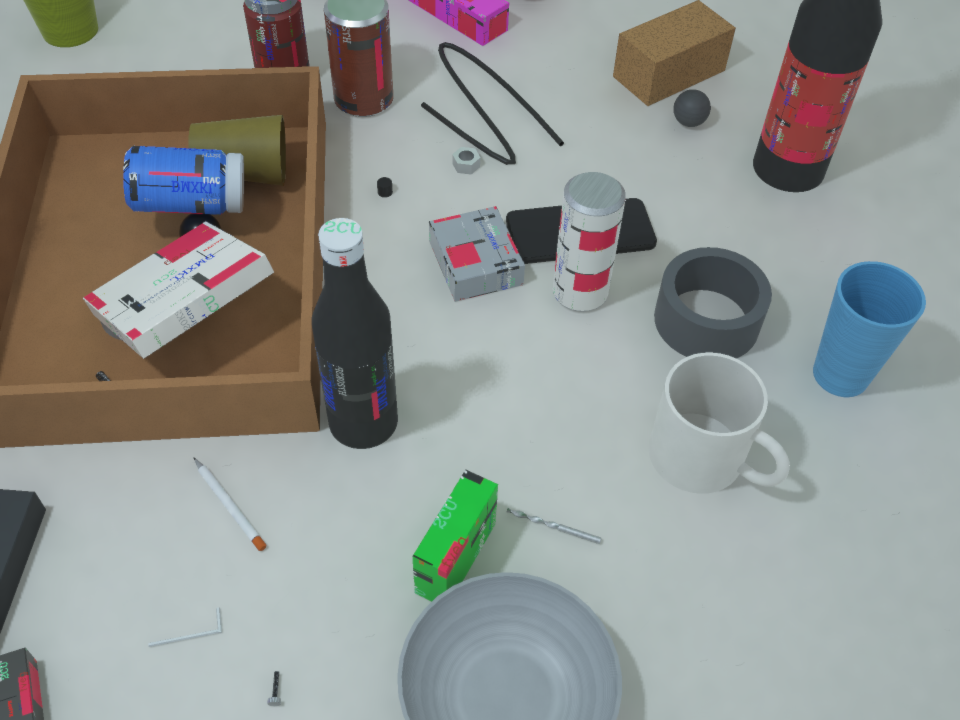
In real life, the jar near x=183, y=180 is about 10.6 centimeters long.
Given the box near x=673, y=52 and the can near x=587, y=240, the farther one from the lens is the box.
A gripper closing on the jar near x=183, y=180 needs an opening of about 5.8 centimeters.
The distance from the jar near x=183, y=180 to the can near x=587, y=240 is 37.1 centimeters.
The picture puts the jar near x=183, y=180 at a depth of 95.7 centimeters.
The span of the can near x=587, y=240 from edge to edge is 5.1 centimeters.
